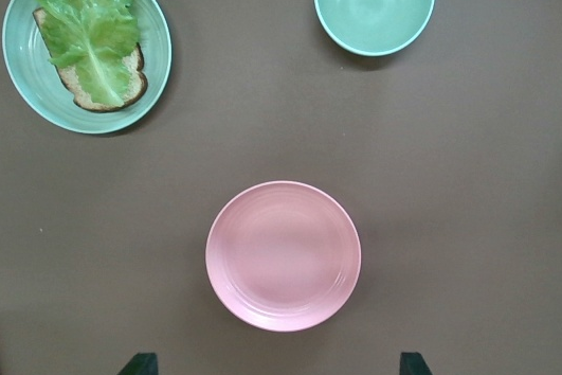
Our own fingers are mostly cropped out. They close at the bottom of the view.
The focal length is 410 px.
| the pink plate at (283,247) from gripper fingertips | 0.379 m |
